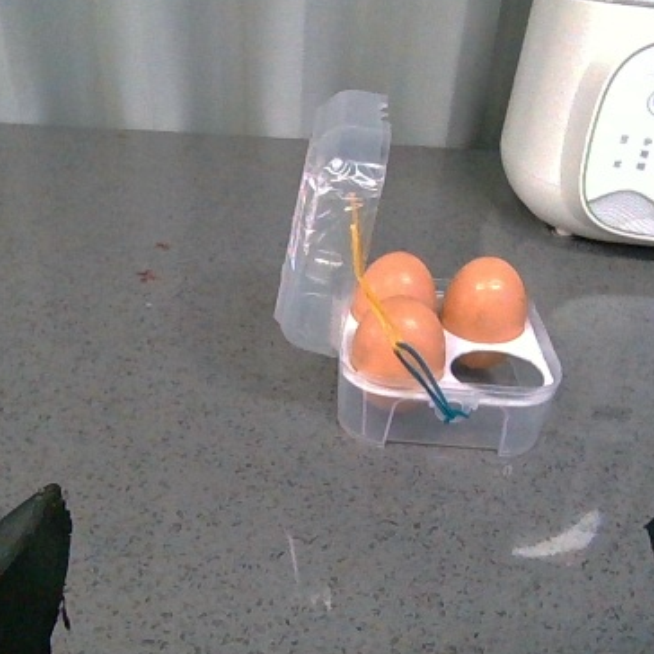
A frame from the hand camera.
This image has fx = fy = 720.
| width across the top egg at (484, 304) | 4 cm |
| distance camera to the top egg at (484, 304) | 34 cm |
